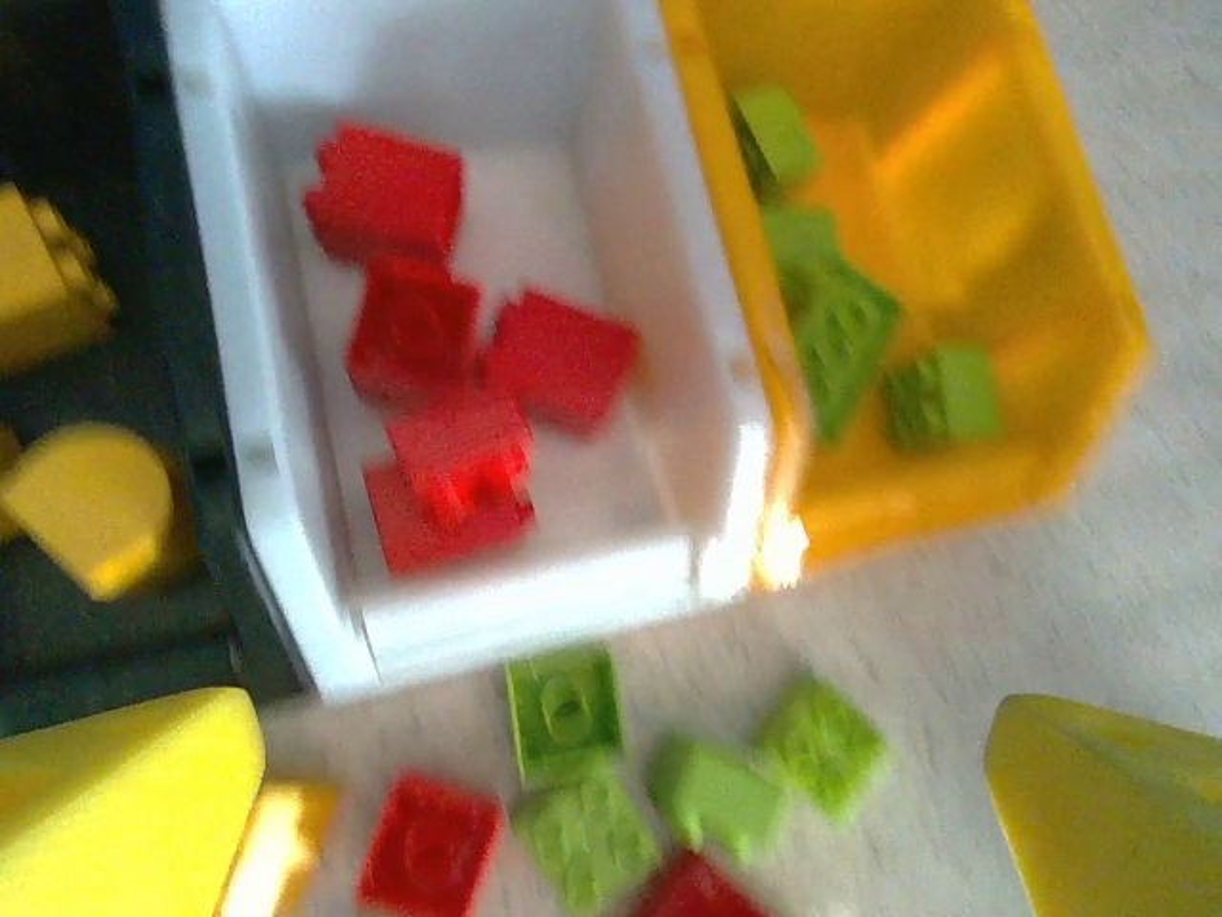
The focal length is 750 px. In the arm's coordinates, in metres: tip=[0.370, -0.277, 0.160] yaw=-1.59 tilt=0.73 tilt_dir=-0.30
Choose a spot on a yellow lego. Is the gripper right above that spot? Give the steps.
Yellow lego: pixel (58, 306)
Spot straight below the gripper: (516, 669)
Error right in the picture ≈ -0.128 m
Error up in the picture ≈ 0.096 m
Picture right, in the arm's axes = (cos(yaw), sin(yaw)) = (cos(-1.59), sin(-1.59)) = (-0.019, -1.000)
Picture up, in the arm's axes = (-sin(yaw), cos(yaw)) = (1.000, -0.019)
Move = error right × picture right + error up × picture up = -0.128 × (-0.019, -1.000) + 0.096 × (1.000, -0.019) = (0.098, 0.126) m
Goal = tip + move = (0.370, -0.277) + (0.098, 0.126) = (0.468, -0.151) m
Length of the move = √(0.098² + 0.126²) = 0.160 m
Lined up (within 0.02 m)? 0.160 ≥ 0.02, so no
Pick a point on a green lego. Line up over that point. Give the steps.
Green lego: pixel (562, 692)
Spot straight below the gripper: (516, 669)
Error right in the picture ≈ 0.014 m
Error up in the picture ≈ -0.006 m
Picture right, in the arm's axes = (cos(yaw), sin(yaw)) = (cos(-1.59), sin(-1.59)) = (-0.019, -1.000)
Picture up, in the arm's axes = (-sin(yaw), cos(yaw)) = (1.000, -0.019)
Move = error right × picture right + error up × picture up = 0.014 × (-0.019, -1.000) + (-0.006) × (1.000, -0.019) = (-0.006, -0.014) m
Goal = tip + move = (0.370, -0.277) + (-0.006, -0.014) = (0.364, -0.291) m
Length of the move = √((-0.006)² + (-0.014)²) = 0.015 m
Already lined up (within 0.02 m)? 0.015 < 0.02, so yes
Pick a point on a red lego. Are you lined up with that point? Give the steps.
Red lego: pixel (440, 830)
Spot straight below the gripper: (516, 669)
Error right in the picture ≈ -0.019 m
Error up in the picture ≈ -0.042 m
Picture right, in the arm's axes = (cos(yaw), sin(yaw)) = (cos(-1.59), sin(-1.59)) = (-0.019, -1.000)
Picture up, in the arm's axes = (-sin(yaw), cos(yaw)) = (1.000, -0.019)
Move = error right × picture right + error up × picture up = -0.019 × (-0.019, -1.000) + (-0.042) × (1.000, -0.019) = (-0.042, 0.020) m
Goal = tip + move = (0.370, -0.277) + (-0.042, 0.020) = (0.328, -0.257) m
Length of the move = √((-0.042)² + 0.020²) = 0.047 m
Lined up (within 0.02 m)? 0.047 ≥ 0.02, so no
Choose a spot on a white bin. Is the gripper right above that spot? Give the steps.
White bin: pixel (558, 100)
Spot straight below the gripper: (516, 669)
Error right in the picture ≈ 0.007 m
Error up in the picture ≈ 0.181 m
Picture right, in the arm's axes = (cos(yaw), sin(yaw)) = (cos(-1.59), sin(-1.59)) = (-0.019, -1.000)
Picture up, in the arm's axes = (-sin(yaw), cos(yaw)) = (1.000, -0.019)
Move = error right × picture right + error up × picture up = 0.007 × (-0.019, -1.000) + 0.181 × (1.000, -0.019) = (0.181, -0.010) m
Goal = tip + move = (0.370, -0.277) + (0.181, -0.010) = (0.551, -0.287) m
Length of the move = √(0.181² + (-0.010)²) = 0.181 m
Lined up (within 0.02 m)? 0.181 ≥ 0.02, so no
